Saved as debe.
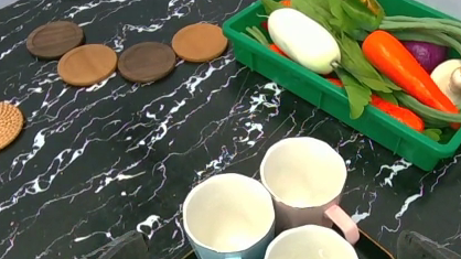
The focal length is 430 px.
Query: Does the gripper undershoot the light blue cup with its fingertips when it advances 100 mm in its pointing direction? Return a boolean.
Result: True
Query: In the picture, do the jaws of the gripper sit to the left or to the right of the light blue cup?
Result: right
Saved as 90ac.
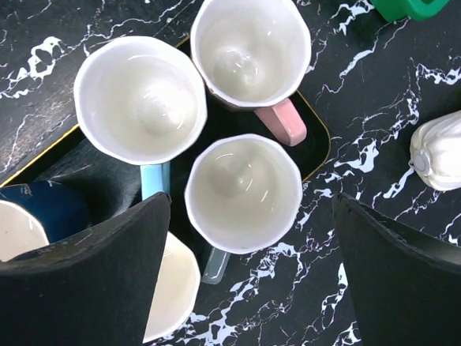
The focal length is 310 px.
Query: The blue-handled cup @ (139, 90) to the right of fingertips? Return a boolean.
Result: False
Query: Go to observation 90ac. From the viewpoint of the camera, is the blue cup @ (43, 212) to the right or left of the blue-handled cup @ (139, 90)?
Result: left
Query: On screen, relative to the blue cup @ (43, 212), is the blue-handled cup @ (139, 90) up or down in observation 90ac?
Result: up
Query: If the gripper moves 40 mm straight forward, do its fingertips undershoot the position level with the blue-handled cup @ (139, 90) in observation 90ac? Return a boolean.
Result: True
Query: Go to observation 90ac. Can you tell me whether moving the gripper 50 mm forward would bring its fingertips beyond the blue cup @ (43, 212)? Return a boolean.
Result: True
